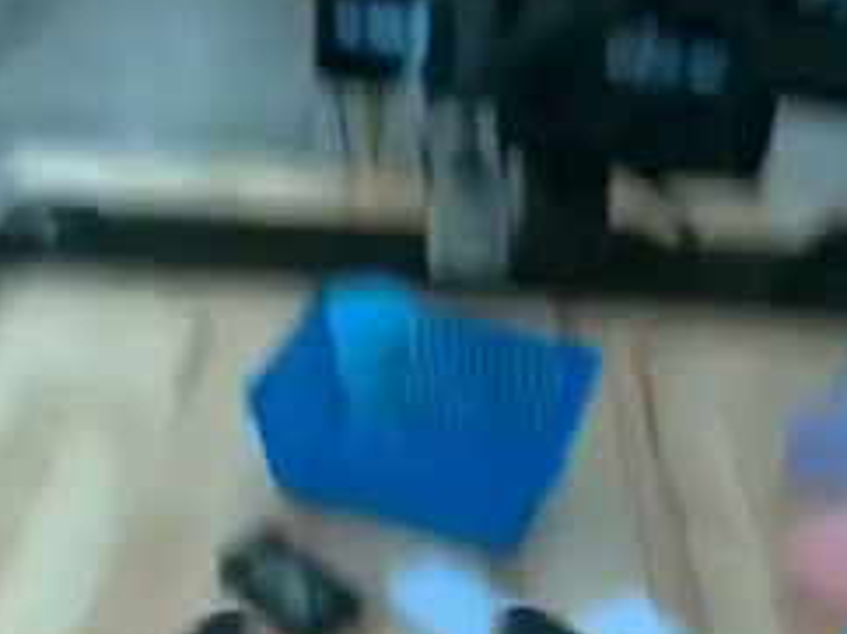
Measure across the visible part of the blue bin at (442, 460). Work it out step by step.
Real size ≈ 15.2 cm
Edges: (261, 373), (565, 455)
Size in the image = √((565 − 261)² + (455 − 373)²) = 315 px
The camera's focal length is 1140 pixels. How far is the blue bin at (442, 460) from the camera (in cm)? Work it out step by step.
Distance from the camera = focal length × real size ÷ size in the image = 1140 × 15.2 ÷ 315 = 55.0 cm
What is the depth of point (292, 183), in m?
0.832
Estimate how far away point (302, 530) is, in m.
0.554
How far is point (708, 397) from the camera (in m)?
0.640
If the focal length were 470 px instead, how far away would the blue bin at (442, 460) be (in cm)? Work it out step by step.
Distance from the camera = focal length × real size ÷ size in the image = 470 × 15.2 ÷ 315 = 22.7 cm
